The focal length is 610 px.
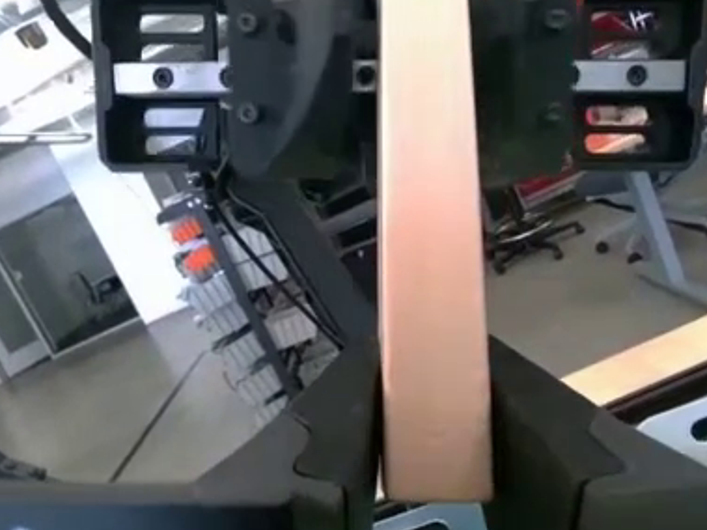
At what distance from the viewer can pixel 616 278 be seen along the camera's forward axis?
111.69 inches

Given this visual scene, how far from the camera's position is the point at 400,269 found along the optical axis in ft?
0.287

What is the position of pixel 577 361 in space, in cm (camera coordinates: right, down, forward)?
(86.3, 37.0, 231.8)

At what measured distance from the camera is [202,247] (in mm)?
2600

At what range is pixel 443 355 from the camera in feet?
0.277

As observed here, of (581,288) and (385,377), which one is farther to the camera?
(581,288)

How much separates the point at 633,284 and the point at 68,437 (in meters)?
3.614

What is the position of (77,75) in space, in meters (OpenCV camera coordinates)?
(-2.039, -1.399, 4.410)

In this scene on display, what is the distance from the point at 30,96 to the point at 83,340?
6.166 ft

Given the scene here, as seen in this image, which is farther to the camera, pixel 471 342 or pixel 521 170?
pixel 521 170

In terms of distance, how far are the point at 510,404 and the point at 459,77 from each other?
0.166ft

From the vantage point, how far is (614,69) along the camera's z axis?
18.0 cm

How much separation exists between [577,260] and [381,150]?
343.8cm

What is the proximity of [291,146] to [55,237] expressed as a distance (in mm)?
4959

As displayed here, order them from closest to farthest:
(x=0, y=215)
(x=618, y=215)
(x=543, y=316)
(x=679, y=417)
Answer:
(x=679, y=417)
(x=543, y=316)
(x=618, y=215)
(x=0, y=215)

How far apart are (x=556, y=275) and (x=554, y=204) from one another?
100.3 cm

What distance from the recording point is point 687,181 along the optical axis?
3.606 metres

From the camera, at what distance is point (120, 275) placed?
15.396 ft

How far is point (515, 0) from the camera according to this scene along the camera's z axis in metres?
0.154

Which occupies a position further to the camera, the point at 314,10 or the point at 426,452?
the point at 314,10

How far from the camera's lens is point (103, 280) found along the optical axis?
4679 millimetres

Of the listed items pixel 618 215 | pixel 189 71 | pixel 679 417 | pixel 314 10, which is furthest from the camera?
pixel 618 215

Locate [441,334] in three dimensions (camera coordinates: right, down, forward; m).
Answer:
(0.012, 0.010, 0.085)
